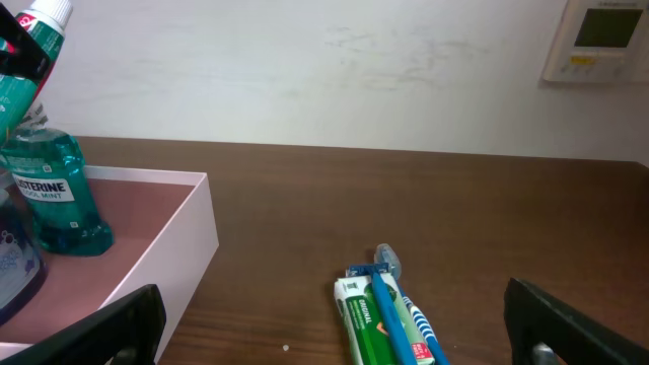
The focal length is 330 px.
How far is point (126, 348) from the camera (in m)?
0.072
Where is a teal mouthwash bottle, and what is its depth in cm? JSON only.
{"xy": [44, 161], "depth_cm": 28.7}
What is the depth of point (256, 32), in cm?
53.7
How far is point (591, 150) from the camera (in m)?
0.605
